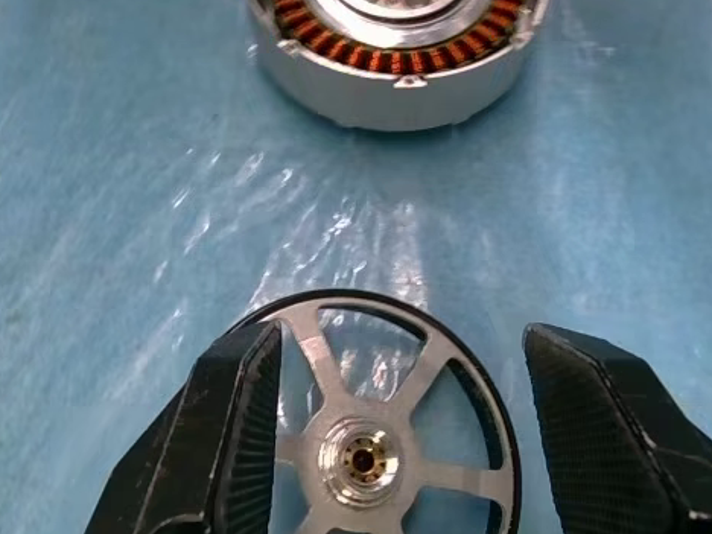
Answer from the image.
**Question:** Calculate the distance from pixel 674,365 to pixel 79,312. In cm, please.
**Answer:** 16.7 centimeters

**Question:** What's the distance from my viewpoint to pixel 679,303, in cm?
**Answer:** 17.4 centimeters

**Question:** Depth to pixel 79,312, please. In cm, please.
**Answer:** 16.9 centimeters

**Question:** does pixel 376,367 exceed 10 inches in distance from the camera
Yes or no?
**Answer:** no

